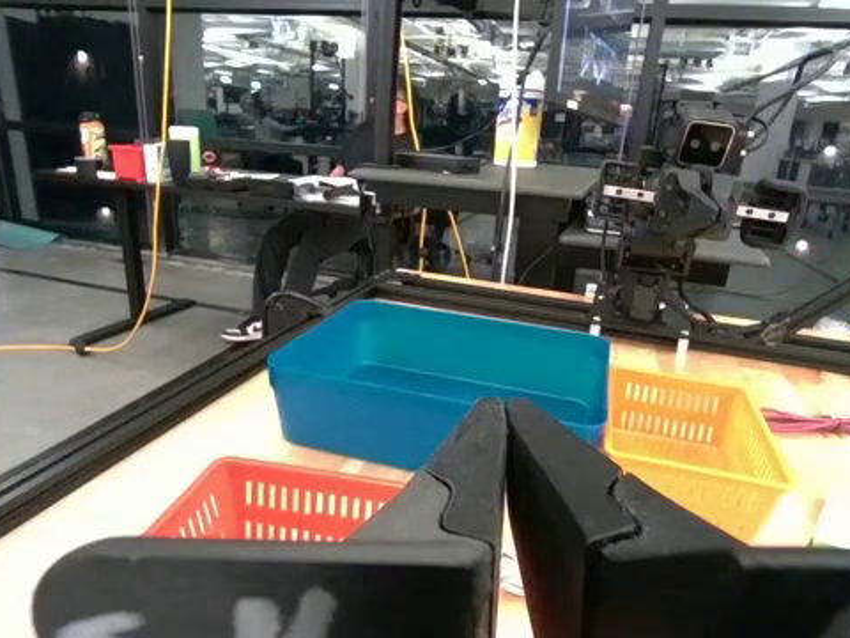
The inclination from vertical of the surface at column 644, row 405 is 13 degrees.
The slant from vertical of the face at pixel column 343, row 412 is 2 degrees.
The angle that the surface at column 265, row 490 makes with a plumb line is 18 degrees.
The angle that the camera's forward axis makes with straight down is 70 degrees.
